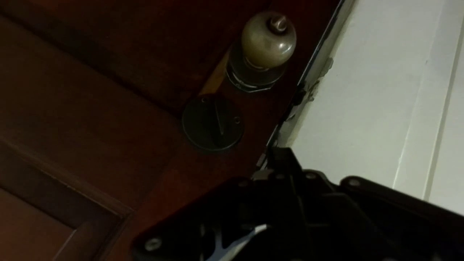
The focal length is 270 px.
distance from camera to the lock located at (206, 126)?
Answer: Roughly 26.4 centimeters
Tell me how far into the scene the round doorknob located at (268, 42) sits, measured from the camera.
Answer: Roughly 24.0 centimeters
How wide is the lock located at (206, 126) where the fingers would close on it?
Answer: Roughly 5.7 centimeters
